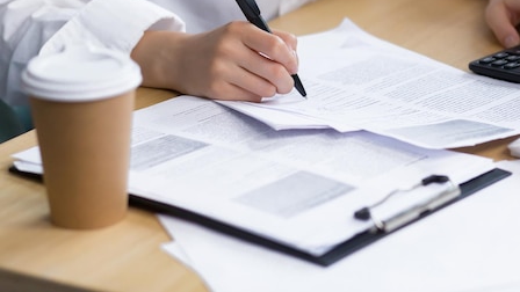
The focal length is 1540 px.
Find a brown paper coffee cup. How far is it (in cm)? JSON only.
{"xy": [84, 131], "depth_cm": 97.0}
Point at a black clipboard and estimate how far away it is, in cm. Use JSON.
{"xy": [295, 252], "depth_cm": 97.6}
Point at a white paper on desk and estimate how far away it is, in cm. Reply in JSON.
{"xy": [273, 173], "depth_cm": 106.3}
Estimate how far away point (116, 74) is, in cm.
97.3
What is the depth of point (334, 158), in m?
1.09
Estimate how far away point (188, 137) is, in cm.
112.8
